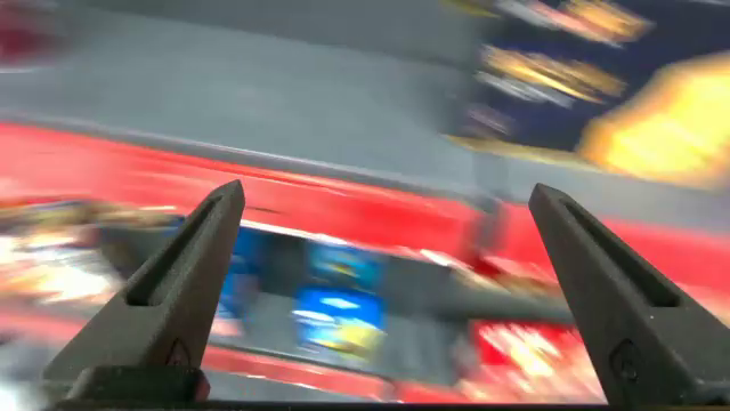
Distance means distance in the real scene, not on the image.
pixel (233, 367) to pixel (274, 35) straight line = 0.461 meters
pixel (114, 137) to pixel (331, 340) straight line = 0.370 meters
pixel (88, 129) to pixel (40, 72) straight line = 0.076 meters
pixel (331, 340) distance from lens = 0.500 meters
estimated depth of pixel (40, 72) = 0.252 meters
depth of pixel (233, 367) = 0.546 meters
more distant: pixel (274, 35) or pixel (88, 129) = Pixel (274, 35)
